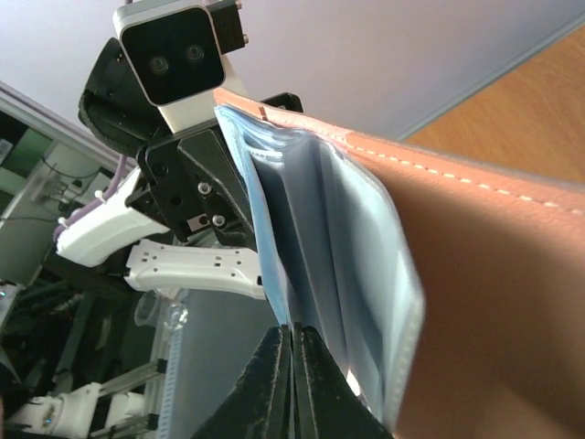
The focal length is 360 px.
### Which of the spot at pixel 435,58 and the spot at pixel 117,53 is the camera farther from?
The spot at pixel 435,58

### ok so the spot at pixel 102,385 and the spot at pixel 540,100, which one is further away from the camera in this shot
The spot at pixel 102,385

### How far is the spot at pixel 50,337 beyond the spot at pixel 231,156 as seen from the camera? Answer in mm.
2760 millimeters

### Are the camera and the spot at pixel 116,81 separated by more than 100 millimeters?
Yes

